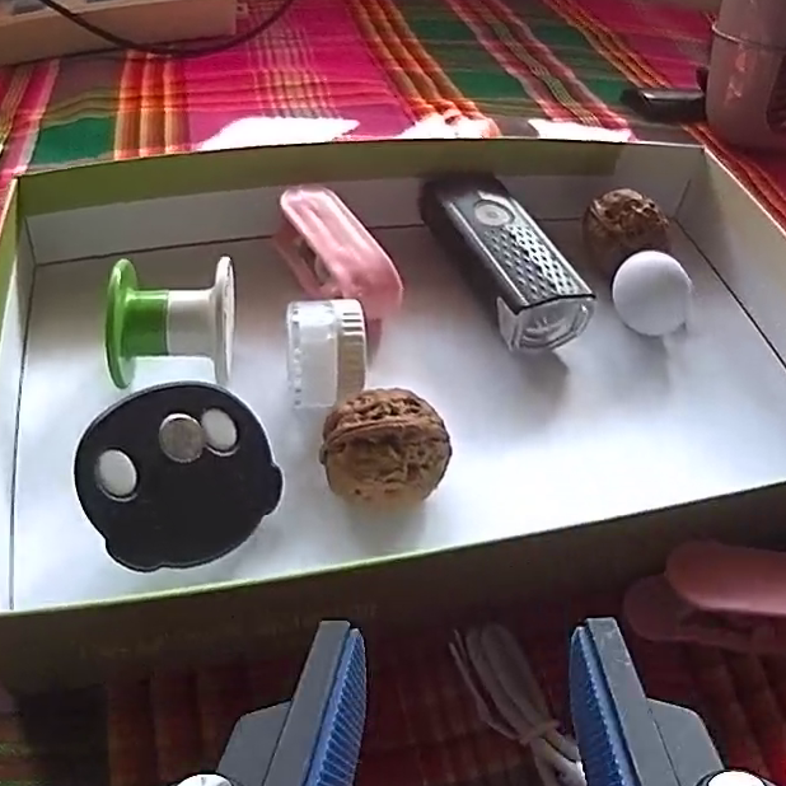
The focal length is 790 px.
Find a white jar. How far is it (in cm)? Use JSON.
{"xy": [323, 352], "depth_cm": 18.5}
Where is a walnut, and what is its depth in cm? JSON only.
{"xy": [388, 447], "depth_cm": 17.3}
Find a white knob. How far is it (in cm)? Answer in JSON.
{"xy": [650, 293], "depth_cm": 23.5}
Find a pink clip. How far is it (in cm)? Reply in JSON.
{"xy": [730, 595], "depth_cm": 16.1}
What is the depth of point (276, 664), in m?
0.157
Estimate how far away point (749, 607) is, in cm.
16.0
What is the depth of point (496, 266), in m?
0.221
